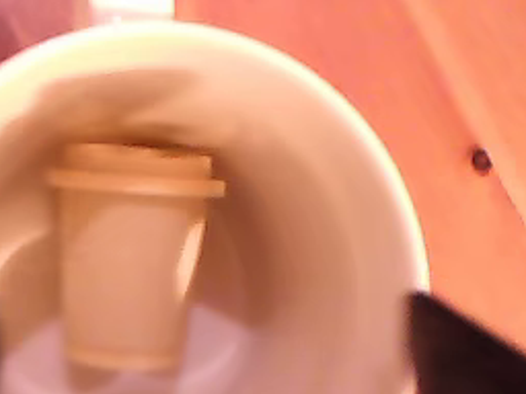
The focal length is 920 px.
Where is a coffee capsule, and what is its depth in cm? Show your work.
Position in the image: (124, 257)
Endpoints: (135, 146), (135, 372)
Apparent size = 372 - 146 = 226 px
Actual size ~ 4.5 cm
Depth = focal length * actual size / apparent size = 920 * 4.5 / 226 = 18.3 cm
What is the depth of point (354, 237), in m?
0.156
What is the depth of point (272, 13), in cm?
23.1
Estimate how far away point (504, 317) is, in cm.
22.6
